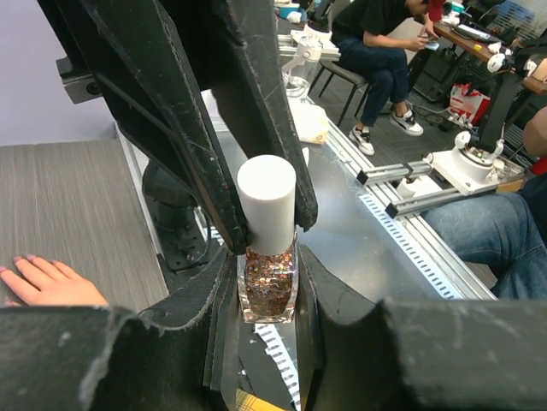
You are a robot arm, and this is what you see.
Out of point (454, 134) and the glitter polish bottle at pixel (271, 277), the one further from the camera is point (454, 134).
Point (392, 145) sits 108.9 inches from the camera.
The real-world distance between the glitter polish bottle at pixel (271, 277) and point (133, 55) is approximately 2.9 inches.
The camera sees point (133, 55) at a depth of 3.2 inches.
From where the picture was taken, point (136, 53) is about 3.2 inches away.
distance from point (195, 112) to point (400, 187) is roughly 32.6 inches
Between point (195, 112) and point (400, 187), the one that comes first in depth is point (195, 112).
The vector from point (454, 134) to point (164, 224) has a length of 138.3 inches.
